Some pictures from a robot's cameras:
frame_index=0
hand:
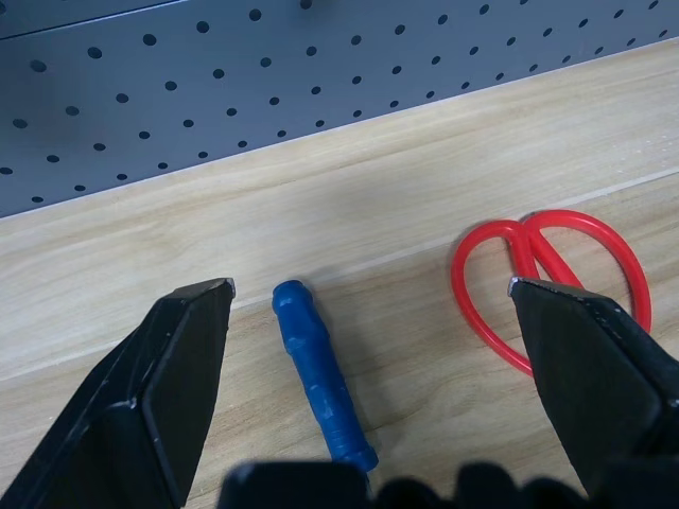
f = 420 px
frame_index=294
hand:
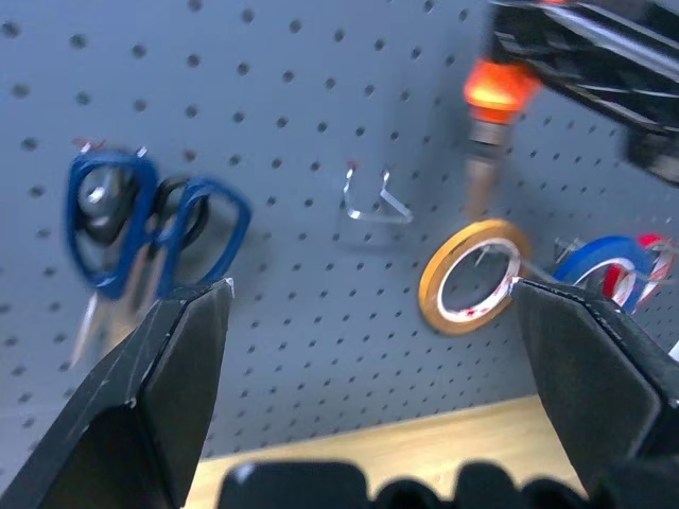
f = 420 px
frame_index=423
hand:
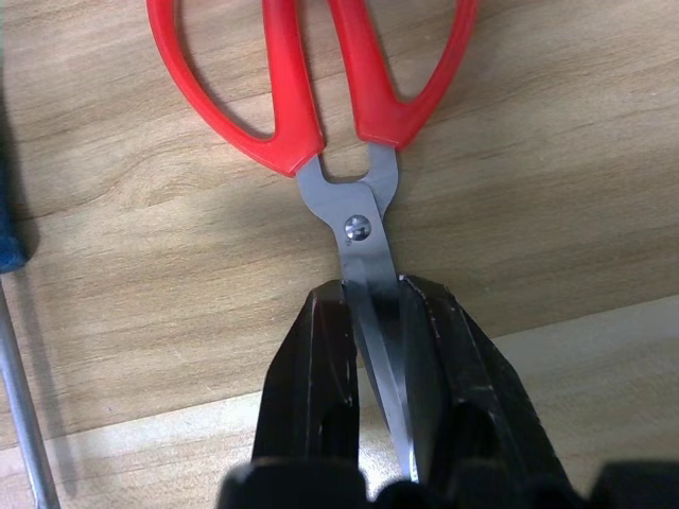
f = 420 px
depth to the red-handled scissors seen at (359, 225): 105 millimetres
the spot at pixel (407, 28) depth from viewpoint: 112 millimetres
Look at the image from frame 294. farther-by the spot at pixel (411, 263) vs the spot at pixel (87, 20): 139 millimetres
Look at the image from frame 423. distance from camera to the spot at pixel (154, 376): 118 millimetres
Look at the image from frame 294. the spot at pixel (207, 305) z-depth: 88 millimetres
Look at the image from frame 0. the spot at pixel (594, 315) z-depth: 75 millimetres
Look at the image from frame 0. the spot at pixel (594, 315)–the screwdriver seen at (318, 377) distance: 119 millimetres
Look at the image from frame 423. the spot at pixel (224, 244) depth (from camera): 117 millimetres
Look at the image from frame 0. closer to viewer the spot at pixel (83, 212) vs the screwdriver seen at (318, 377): the screwdriver seen at (318, 377)
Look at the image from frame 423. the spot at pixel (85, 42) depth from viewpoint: 125 millimetres
